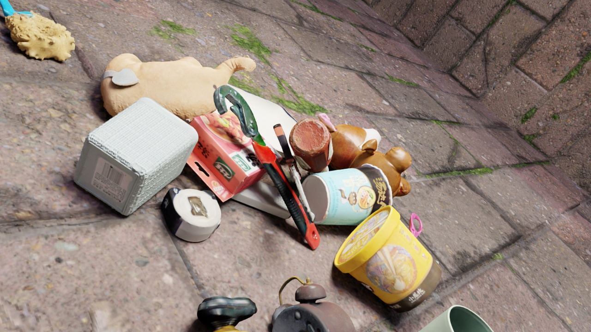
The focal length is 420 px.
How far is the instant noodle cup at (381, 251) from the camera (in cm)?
61.2
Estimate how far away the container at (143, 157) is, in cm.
50.8
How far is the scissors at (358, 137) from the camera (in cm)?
96.7
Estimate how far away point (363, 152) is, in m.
0.738
